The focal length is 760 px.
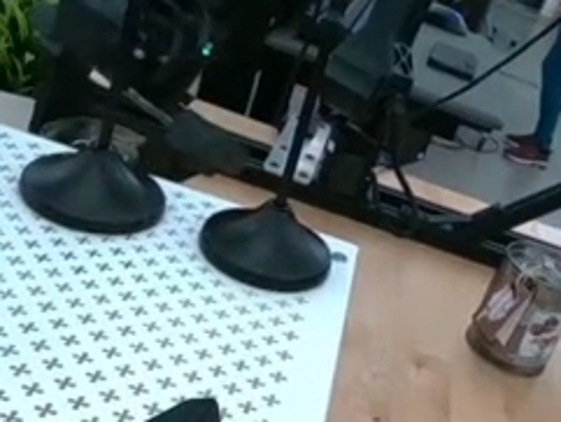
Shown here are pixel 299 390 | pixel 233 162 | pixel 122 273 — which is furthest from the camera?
pixel 233 162

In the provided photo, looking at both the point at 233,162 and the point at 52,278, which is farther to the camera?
the point at 233,162

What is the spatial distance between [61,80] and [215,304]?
284mm

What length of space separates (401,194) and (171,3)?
0.394 metres

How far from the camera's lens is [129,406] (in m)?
0.277

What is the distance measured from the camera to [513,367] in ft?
1.978

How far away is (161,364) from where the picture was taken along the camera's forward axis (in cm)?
30.2

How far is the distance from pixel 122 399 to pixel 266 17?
0.872 metres

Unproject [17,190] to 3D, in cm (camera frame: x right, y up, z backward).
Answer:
(-12.3, 0.8, -39.1)

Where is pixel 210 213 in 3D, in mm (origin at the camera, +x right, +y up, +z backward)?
(-36, -2, -422)

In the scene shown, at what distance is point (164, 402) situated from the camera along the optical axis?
0.283 metres

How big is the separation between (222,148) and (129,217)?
15.6cm

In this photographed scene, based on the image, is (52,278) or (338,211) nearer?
(52,278)

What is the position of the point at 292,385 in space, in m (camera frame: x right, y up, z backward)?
(0.005, -0.072, -0.309)

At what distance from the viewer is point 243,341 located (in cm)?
32.9

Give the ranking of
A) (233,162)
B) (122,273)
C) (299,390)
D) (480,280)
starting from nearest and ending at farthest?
(299,390) < (122,273) < (233,162) < (480,280)

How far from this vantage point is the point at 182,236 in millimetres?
394

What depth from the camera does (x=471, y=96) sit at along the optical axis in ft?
3.684

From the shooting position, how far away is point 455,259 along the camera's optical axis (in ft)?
2.536

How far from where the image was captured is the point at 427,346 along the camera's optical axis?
0.613m

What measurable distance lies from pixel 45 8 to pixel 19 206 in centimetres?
31.0

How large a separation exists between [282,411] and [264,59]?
33.78 inches

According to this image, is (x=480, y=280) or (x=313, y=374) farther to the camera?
(x=480, y=280)
